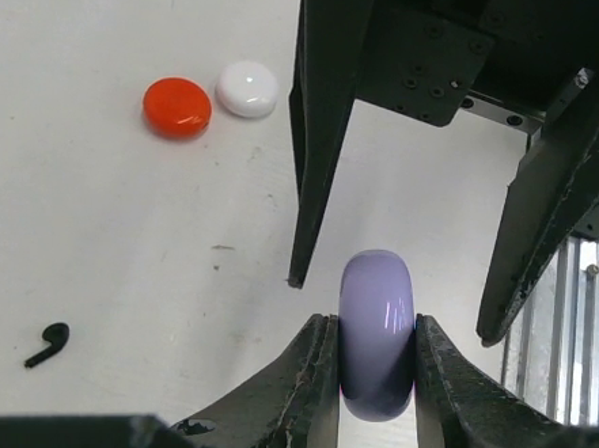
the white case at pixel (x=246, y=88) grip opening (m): 0.048
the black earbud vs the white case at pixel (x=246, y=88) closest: black earbud
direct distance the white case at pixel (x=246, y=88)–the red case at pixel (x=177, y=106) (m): 0.056
